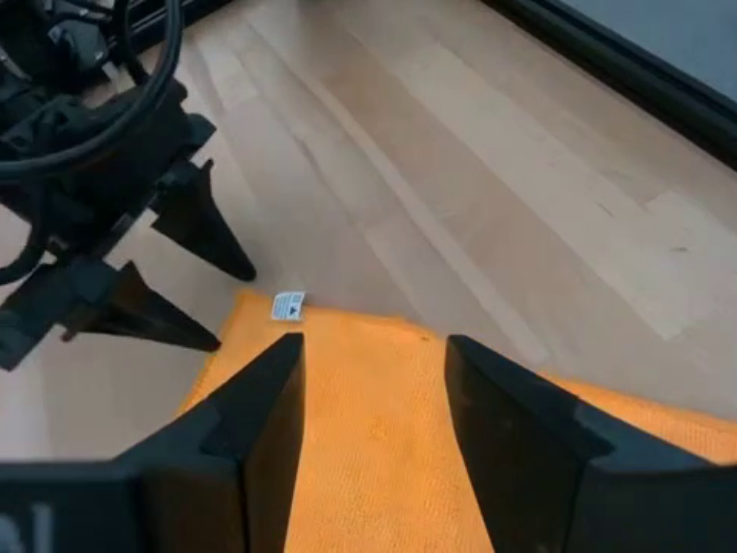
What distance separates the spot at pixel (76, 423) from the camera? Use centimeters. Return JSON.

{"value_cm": 31.0}

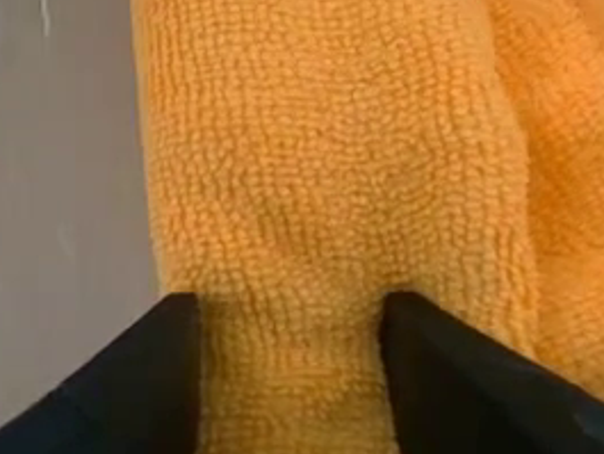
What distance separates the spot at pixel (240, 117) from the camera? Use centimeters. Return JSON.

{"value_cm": 11.9}

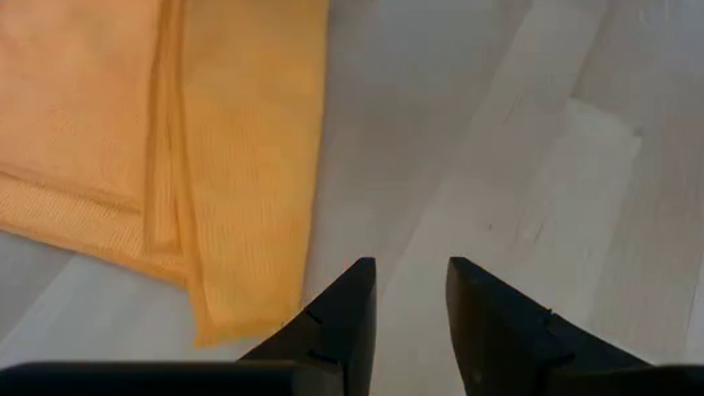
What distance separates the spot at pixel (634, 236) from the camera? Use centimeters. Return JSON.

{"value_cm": 21.7}

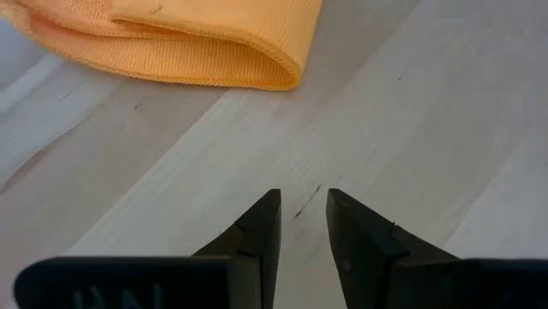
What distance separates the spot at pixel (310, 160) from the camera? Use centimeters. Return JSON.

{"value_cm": 14.2}

